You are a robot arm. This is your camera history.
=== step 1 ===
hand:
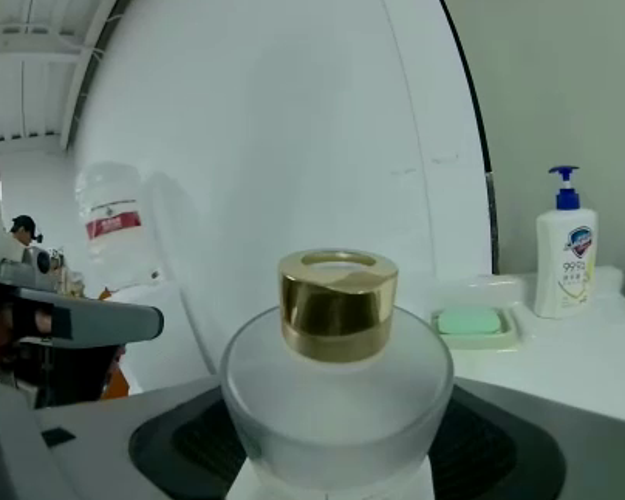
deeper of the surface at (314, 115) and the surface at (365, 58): surface at (314, 115)
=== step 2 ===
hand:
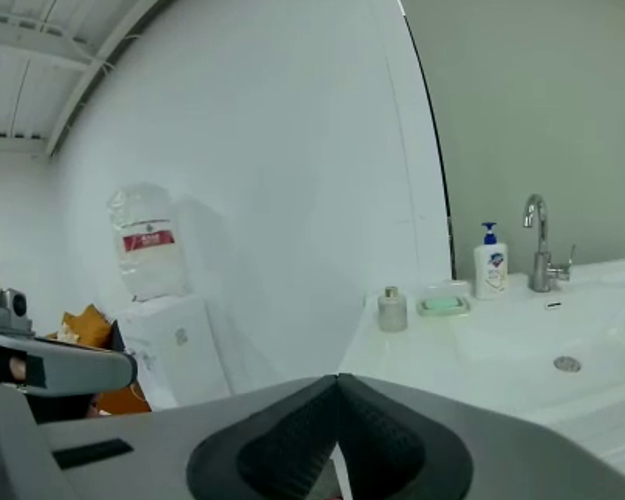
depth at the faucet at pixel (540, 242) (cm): 46.1
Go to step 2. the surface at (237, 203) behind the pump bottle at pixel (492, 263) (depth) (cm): 40.0
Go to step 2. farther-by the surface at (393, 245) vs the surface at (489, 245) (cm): 17.8
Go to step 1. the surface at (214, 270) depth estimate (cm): 71.6
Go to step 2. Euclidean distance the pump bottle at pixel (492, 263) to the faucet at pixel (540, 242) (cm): 16.7
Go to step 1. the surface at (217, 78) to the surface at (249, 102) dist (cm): 16.6
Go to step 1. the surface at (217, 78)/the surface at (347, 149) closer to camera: surface at (347, 149)
